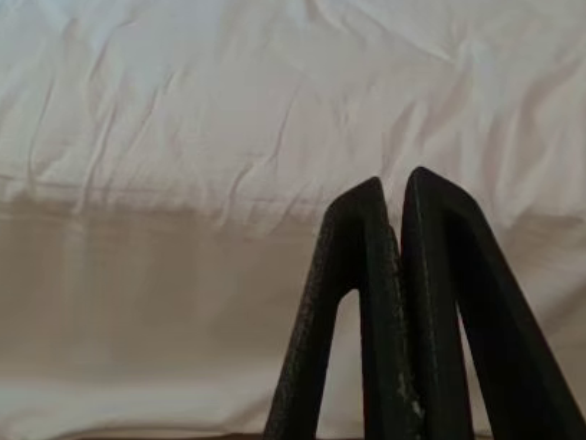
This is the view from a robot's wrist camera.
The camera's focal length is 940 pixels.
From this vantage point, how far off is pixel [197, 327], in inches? About 29.4 inches.
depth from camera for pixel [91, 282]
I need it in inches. About 29.0 inches.
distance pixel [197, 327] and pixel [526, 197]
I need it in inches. About 10.9 inches.
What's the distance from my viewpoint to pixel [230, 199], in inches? About 26.6 inches.
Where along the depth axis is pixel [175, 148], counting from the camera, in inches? About 27.3 inches.
